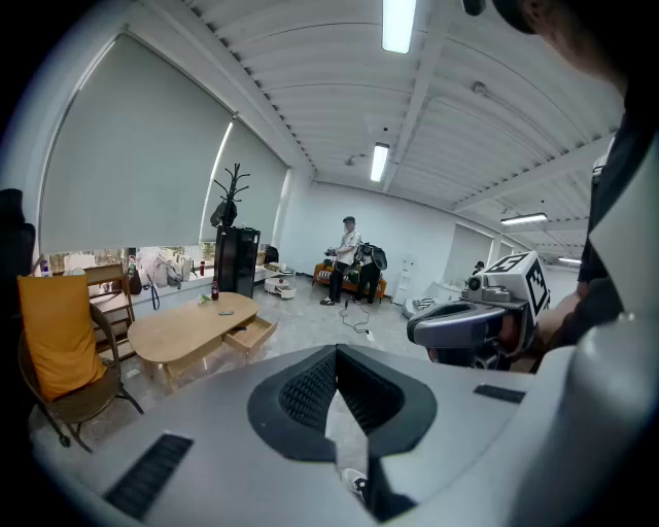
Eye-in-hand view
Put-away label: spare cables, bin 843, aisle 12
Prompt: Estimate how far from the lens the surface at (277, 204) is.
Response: About 313 cm.

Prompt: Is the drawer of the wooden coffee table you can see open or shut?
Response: The coffee table's drawer is open.

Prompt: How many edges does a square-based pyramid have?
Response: Eight edges

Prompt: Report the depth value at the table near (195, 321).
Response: About 80 cm.

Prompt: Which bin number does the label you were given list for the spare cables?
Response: Bin 843

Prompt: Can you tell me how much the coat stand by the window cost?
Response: I can't tell what the coat stand cost just from looking at it.

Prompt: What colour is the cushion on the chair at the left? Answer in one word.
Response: Orange

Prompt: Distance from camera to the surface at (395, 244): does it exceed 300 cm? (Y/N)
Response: Y.

